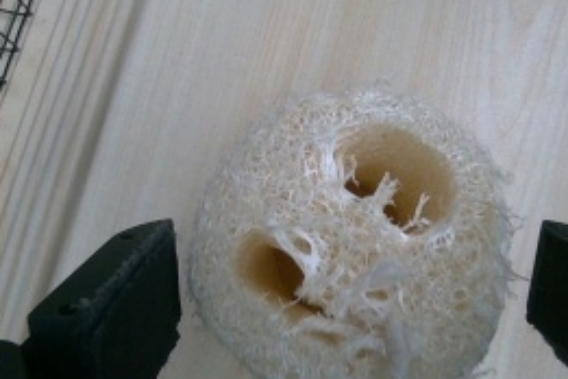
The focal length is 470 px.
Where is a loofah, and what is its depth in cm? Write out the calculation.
Pixel: (353, 284)
Edge pixels: (201, 205), (507, 294)
Size in the image = sqrt((507 - 201)^2 + (294 - 205)^2) = 319 px
Actual size ≈ 5.8 cm
Distance from the camera = focal length * actual size / size in the image = 470 * 5.8 / 319 = 8.5 cm
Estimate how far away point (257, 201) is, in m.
0.09
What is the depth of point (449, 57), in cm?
17.6
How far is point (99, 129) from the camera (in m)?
0.17
